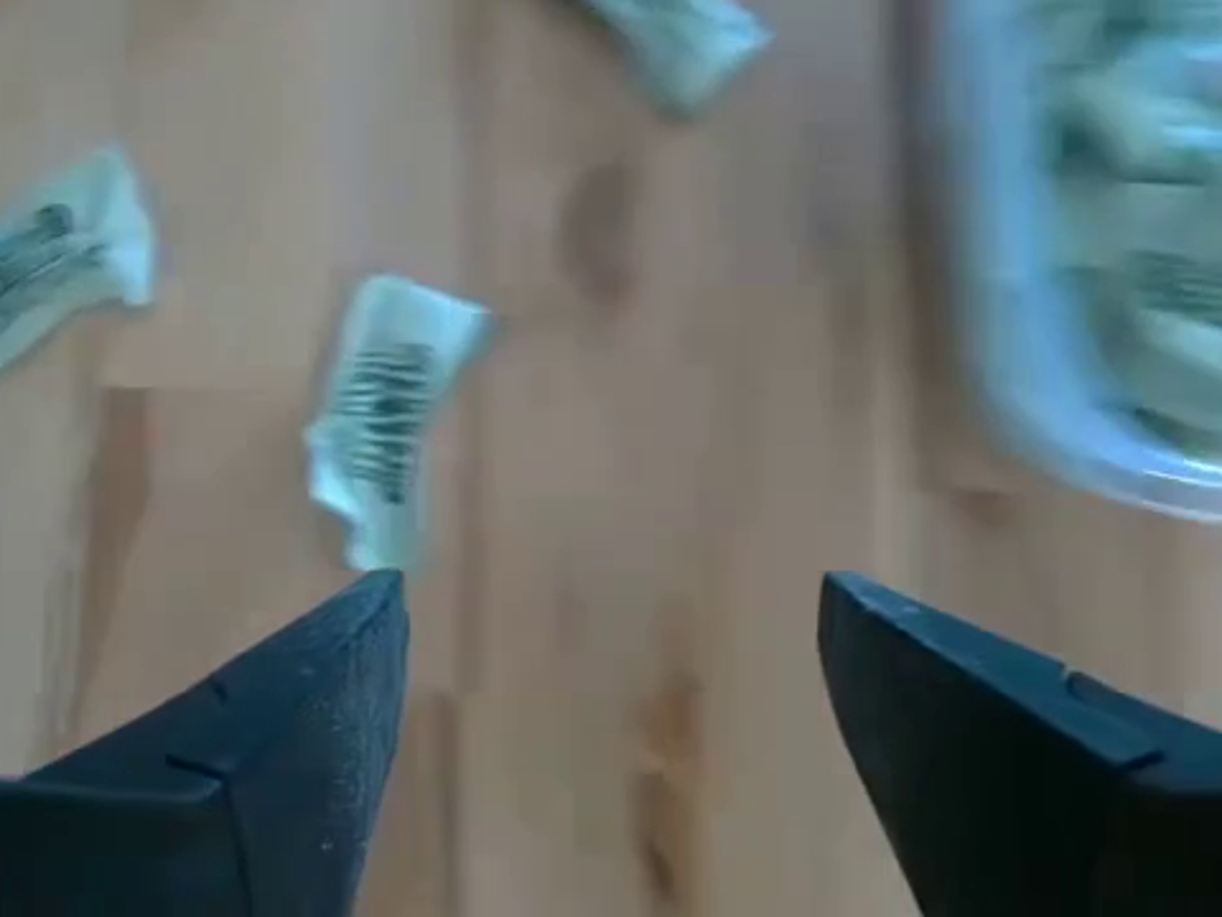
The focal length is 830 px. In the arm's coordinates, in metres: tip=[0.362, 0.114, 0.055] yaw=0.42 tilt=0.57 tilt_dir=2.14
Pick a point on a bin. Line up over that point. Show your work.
Bin: at (1144, 284)
Where the gripper would land: (628, 614)
Error right in the image ≈ 0.102 m
Error up in the image ≈ 0.063 m
Image right, in the arm's axes = (cos(yaw), sin(yaw)) = (cos(0.42), sin(0.42)) = (0.913, 0.408)
Image up, in the arm's axes = (-sin(yaw), cos(yaw)) = (-0.408, 0.913)
Move = error right × image right + error up × image up = 0.102 × (0.913, 0.408) + 0.063 × (-0.408, 0.913) = (0.067, 0.099) m
Target = tip + move = (0.362, 0.114) + (0.067, 0.099) = (0.429, 0.213) m
Length of the move = √(0.067² + 0.099²) = 0.120 m
Already lined up (within 0.02 m)? 0.120 ≥ 0.02, so no
